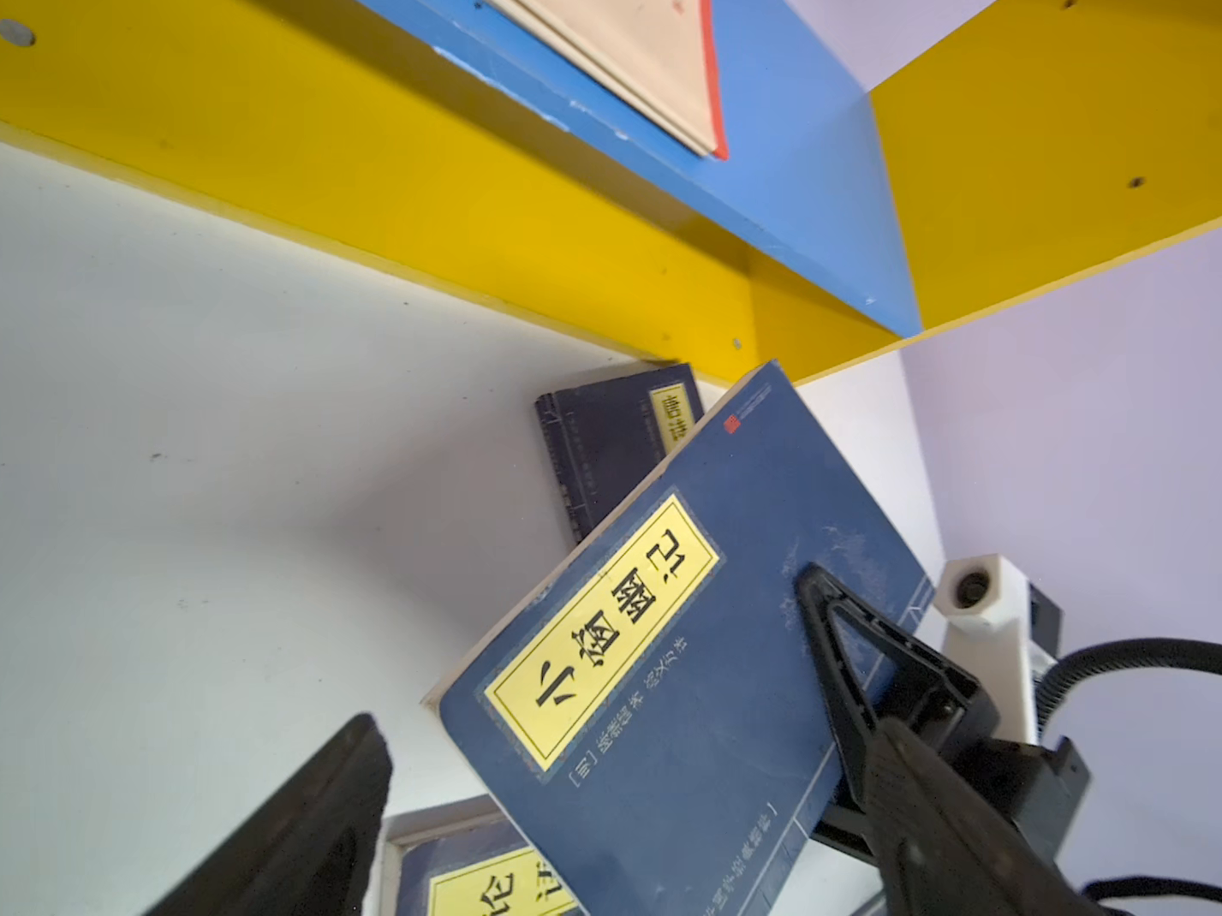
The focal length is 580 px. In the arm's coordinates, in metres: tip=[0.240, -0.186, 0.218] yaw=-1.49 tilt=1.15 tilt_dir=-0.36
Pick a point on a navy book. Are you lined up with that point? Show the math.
Navy book: pixel (635, 714)
Spot straight below the gripper: (272, 745)
Gap right in the image ~ 0.072 m
Gap up in the image ~ 0.008 m
Image right, in the arm's axes = (cos(yaw), sin(yaw)) = (cos(-1.49), sin(-1.49)) = (0.081, -0.997)
Image up, in the arm's axes = (-sin(yaw), cos(yaw)) = (0.997, 0.081)
Move = gap right * image right + gap up * image up = 0.072 * (0.081, -0.997) + 0.008 * (0.997, 0.081) = (0.014, -0.071) m
Target = tip + move = (0.240, -0.186) + (0.014, -0.071) = (0.254, -0.257) m
Distance to move = sqrt(0.014**2 + (-0.071)**2) = 0.072 m
Lined up (within 0.02 m)? 0.072 >= 0.02, so no
